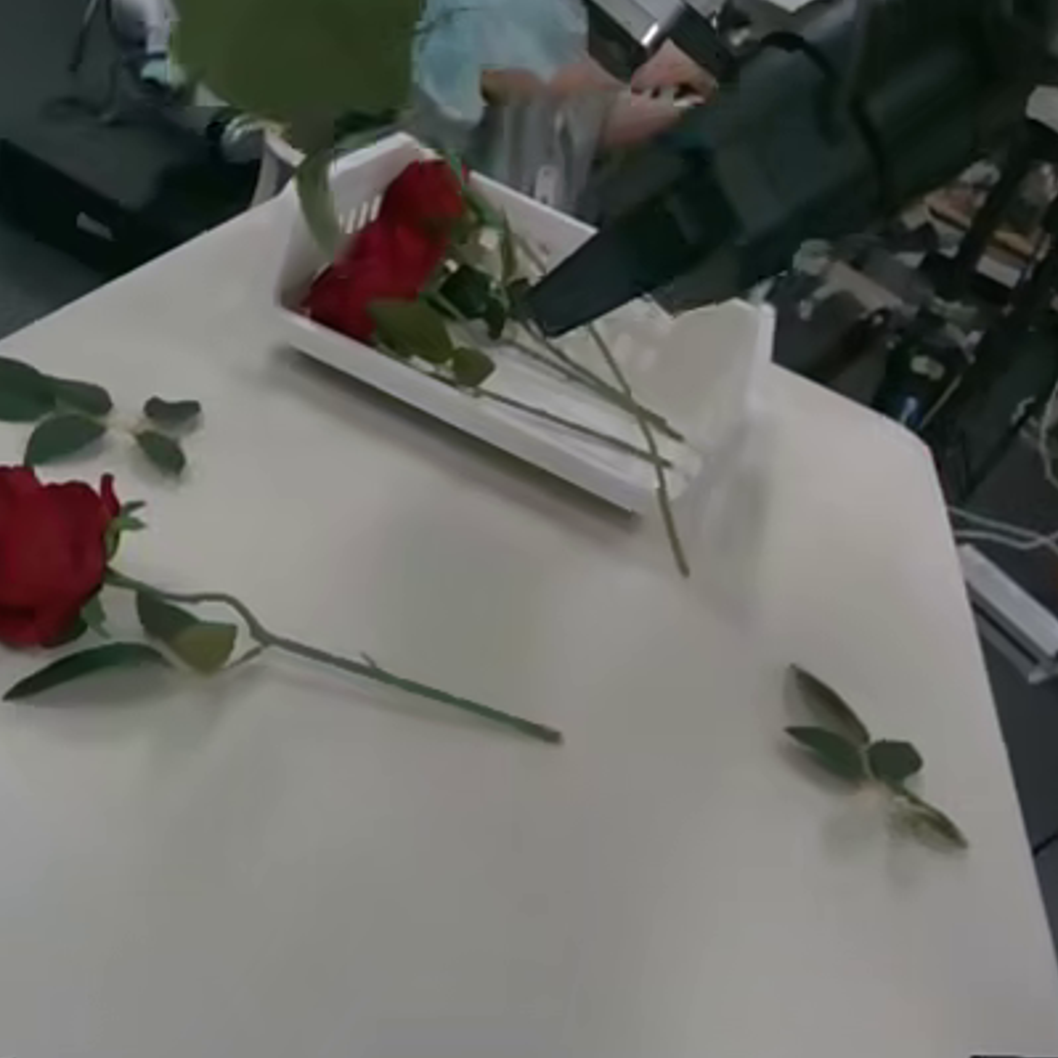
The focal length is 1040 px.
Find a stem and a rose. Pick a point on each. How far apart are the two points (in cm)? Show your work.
Stem: at (258, 635), depth ≈ 53.4 cm
Rose: at (25, 563), depth ≈ 45.0 cm
Offset across the image ≈ 9.0 cm
Depth offset = 53.4 − 45.0 = 8.4 cm
Straight-line distance = √(offset across the image² + depth offset²) = √(9.0² + 8.4²) = 12.3 cm
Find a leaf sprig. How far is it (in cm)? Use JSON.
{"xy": [64, 417], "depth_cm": 61.3}
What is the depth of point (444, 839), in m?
0.484
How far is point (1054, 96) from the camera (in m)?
0.376
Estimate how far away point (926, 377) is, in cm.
132.8
